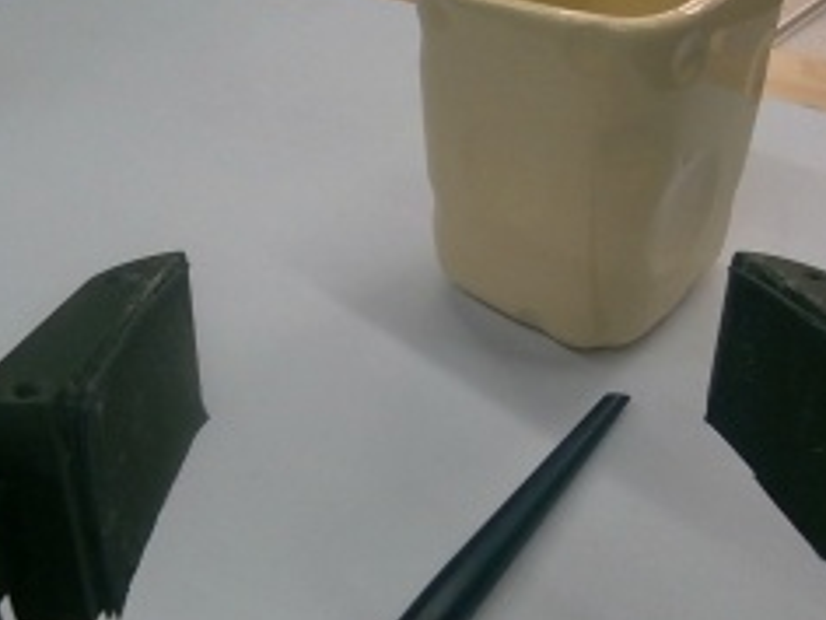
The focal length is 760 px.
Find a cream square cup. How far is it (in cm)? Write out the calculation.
Pixel: (579, 211)
Edges: (425, 98), (743, 151)
Size in the image = √((743 − 425)² + (151 − 98)²) = 322 px
True size ≈ 9.7 cm
Distance from the camera = focal length × true size / size in the image = 760 × 9.7 / 322 = 22.9 cm
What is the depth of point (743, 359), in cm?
9.8
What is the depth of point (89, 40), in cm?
49.9
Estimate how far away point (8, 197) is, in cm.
36.1
